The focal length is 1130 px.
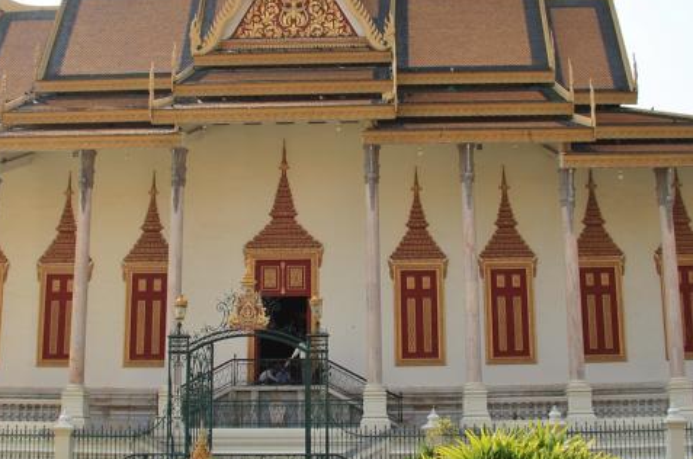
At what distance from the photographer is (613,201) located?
871 inches

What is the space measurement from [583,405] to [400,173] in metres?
5.98

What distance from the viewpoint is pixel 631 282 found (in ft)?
71.4

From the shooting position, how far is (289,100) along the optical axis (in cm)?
2058

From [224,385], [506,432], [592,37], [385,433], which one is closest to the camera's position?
[506,432]

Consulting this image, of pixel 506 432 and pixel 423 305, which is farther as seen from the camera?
pixel 423 305

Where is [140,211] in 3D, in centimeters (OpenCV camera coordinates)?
(-409, -36, 2241)

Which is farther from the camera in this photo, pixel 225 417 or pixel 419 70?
pixel 419 70

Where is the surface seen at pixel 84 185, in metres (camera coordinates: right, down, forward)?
(-4.72, -0.80, 20.38)

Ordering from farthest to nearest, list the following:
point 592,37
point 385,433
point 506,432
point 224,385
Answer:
point 592,37 > point 224,385 > point 385,433 > point 506,432

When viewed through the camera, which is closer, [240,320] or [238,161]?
[240,320]

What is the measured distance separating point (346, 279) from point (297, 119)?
3.48 metres

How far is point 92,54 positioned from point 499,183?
29.7 ft

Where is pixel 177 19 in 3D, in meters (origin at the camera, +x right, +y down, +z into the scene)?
(-3.72, -4.64, 24.82)

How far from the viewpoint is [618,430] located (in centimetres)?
1552

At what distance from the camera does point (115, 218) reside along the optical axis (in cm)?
2245

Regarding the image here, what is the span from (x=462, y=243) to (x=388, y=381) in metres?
2.93

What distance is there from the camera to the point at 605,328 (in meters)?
21.5

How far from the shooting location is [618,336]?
21.4 meters

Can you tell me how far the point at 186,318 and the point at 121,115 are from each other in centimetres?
410

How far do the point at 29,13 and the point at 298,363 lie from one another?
10.8m

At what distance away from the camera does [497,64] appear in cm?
2299

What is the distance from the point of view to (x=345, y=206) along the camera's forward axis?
871 inches
